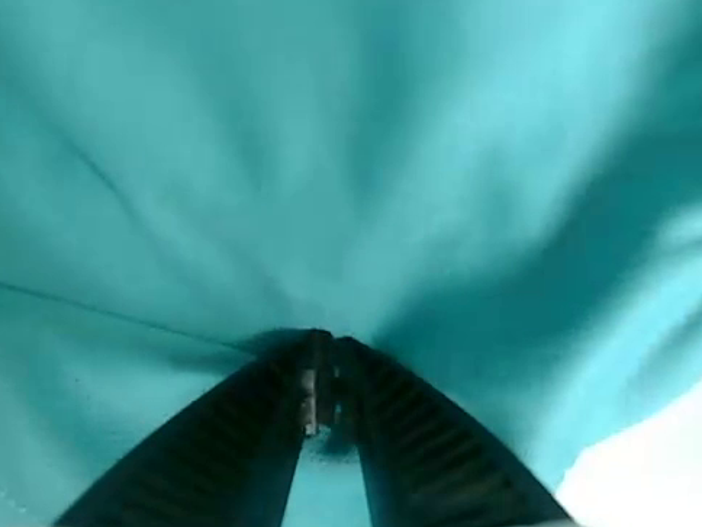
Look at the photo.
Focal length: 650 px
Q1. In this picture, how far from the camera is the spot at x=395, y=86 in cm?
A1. 10.8 cm

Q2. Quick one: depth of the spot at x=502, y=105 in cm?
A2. 10.8 cm

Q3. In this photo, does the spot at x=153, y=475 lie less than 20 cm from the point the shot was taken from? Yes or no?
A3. Yes

